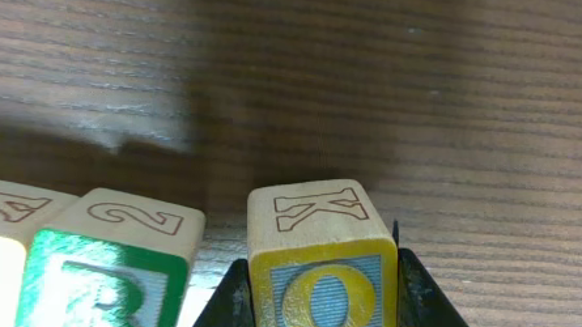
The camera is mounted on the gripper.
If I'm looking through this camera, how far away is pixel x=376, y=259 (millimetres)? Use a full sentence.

The estimated depth of pixel x=376, y=259 from the camera is 86 mm.

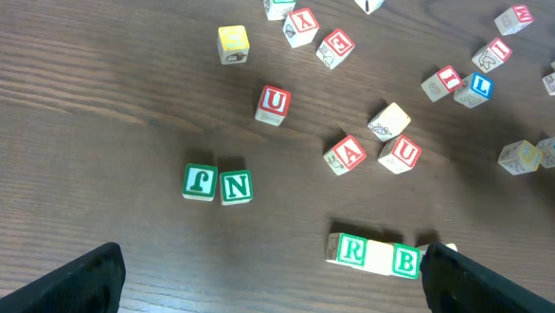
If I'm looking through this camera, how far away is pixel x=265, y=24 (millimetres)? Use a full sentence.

The estimated depth of pixel x=265, y=24 from the camera is 390 mm.

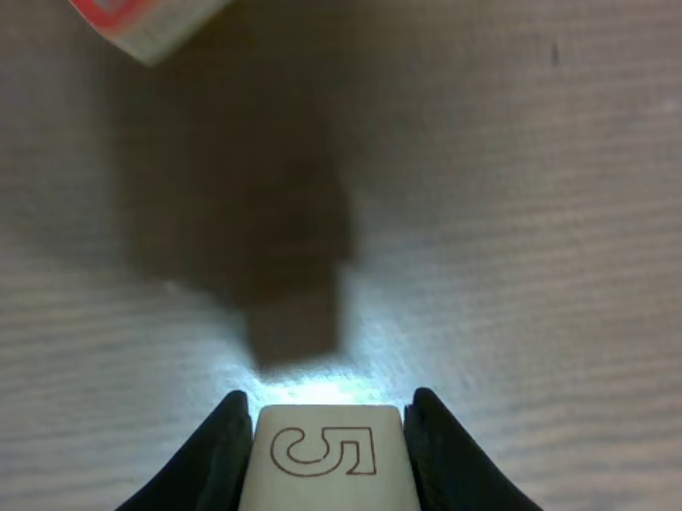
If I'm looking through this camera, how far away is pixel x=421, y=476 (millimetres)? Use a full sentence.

The estimated depth of pixel x=421, y=476 from the camera is 64 mm.

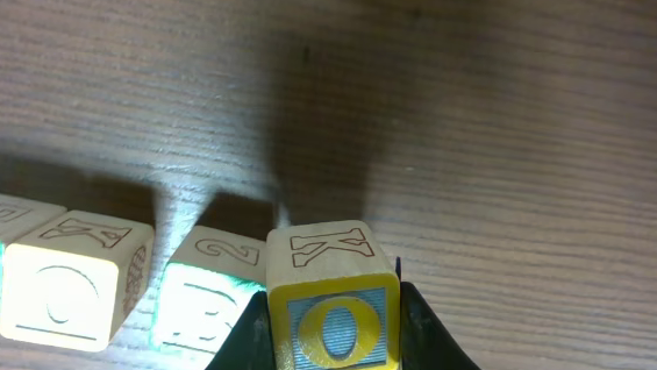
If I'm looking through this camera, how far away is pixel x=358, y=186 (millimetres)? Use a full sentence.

The estimated depth of pixel x=358, y=186 from the camera is 135 mm.

